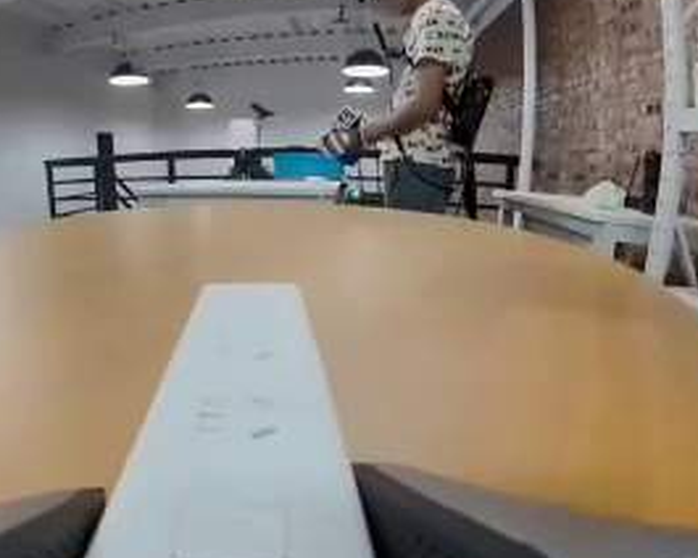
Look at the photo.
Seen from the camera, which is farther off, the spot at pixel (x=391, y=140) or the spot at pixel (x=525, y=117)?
the spot at pixel (x=525, y=117)
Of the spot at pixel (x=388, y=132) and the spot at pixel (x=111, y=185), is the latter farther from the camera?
yes
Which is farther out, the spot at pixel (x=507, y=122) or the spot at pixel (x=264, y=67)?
the spot at pixel (x=264, y=67)
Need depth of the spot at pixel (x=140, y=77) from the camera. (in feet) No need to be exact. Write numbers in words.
eleven feet
